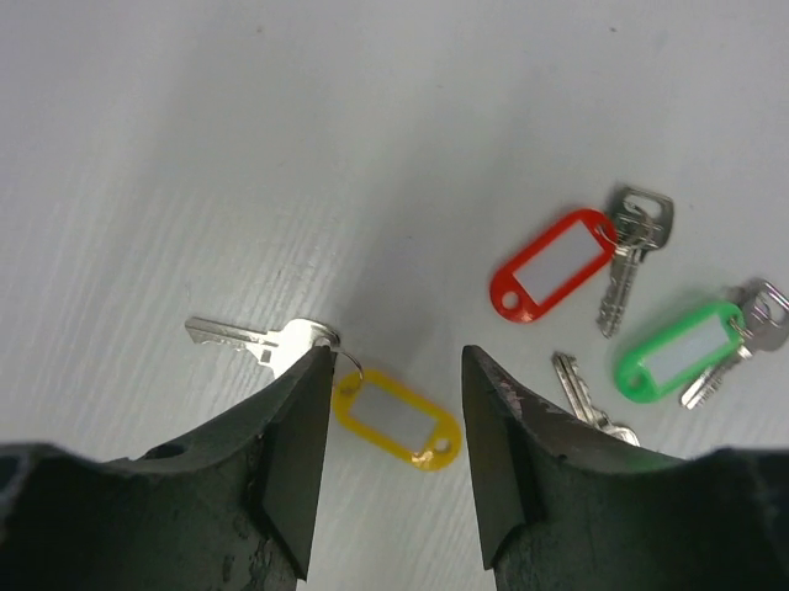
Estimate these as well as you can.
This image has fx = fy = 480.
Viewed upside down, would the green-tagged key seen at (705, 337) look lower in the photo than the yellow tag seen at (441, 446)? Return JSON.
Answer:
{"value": "yes"}
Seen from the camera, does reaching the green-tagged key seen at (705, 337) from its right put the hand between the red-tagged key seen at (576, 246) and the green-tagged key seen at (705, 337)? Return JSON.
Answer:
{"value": "no"}
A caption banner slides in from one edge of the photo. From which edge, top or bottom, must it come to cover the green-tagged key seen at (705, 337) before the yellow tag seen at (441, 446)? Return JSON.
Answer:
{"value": "top"}
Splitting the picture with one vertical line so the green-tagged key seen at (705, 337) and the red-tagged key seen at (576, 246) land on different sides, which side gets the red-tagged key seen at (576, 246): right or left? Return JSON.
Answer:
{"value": "left"}
